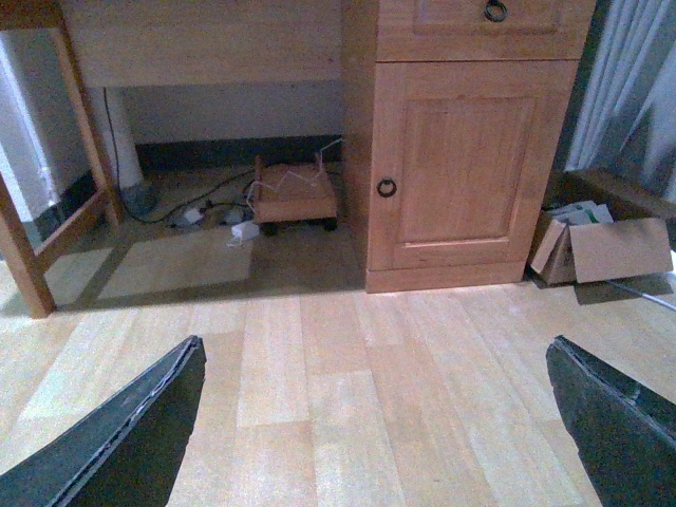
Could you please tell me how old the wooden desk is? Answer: I'm sorry, but I can't tell the desk's age from the photo.
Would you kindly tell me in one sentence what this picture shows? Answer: The picture shows a wooden desk with a cabinet and drawer on a light wood floor, with cables underneath it, an open cardboard box to the right, and two dark gripper fingers in the foreground.
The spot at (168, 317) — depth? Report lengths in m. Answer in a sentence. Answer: From the lens, the spot at (168, 317) is about 0.983 m away.
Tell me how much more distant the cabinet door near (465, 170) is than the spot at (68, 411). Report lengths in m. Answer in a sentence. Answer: The additional distance from the camera to the cabinet door near (465, 170), beyond the spot at (68, 411), is 0.178 m.
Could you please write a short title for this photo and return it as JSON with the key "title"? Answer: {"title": "Wooden Desk on a Light Wood Floor"}
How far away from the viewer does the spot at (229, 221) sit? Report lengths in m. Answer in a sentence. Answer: In this image, the depth of the spot at (229, 221) is roughly 1.421 m.
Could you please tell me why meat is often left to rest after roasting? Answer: Resting helps the meat keep more of its juices when it is sliced.
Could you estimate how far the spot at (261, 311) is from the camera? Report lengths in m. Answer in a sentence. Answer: The distance from the camera to the spot at (261, 311) comes out to 1.005 m.
